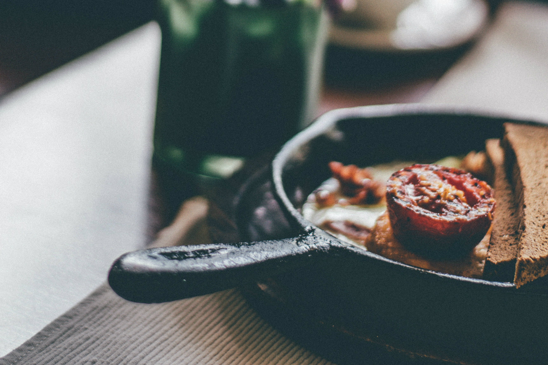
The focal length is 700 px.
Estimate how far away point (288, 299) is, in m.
0.38
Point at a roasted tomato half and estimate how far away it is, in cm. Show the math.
Location: (439, 209)
Opposite edges: (386, 196), (490, 221)
Apparent span = √((490 − 386)² + (221 − 196)²) = 107 px
Physical span ≈ 5.8 cm
Depth = focal length × physical span ÷ apparent span = 700 × 5.8 ÷ 107 = 37.9 cm
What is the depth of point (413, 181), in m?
0.40
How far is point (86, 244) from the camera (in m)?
0.50
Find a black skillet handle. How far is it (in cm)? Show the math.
Location: (209, 267)
Opposite edges: (108, 282), (330, 247)
Apparent span = √((330 − 108)² + (282 − 247)²) = 225 px
Physical span ≈ 10.1 cm
Depth = focal length × physical span ÷ apparent span = 700 × 10.1 ÷ 225 = 31.4 cm
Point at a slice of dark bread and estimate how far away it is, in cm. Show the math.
Location: (502, 221)
Opposite edges: (497, 139), (503, 280)
Apparent span = √((503 − 497)² + (280 − 139)²) = 141 px
Physical span ≈ 7.6 cm
Depth = focal length × physical span ÷ apparent span = 700 × 7.6 ÷ 141 = 37.7 cm
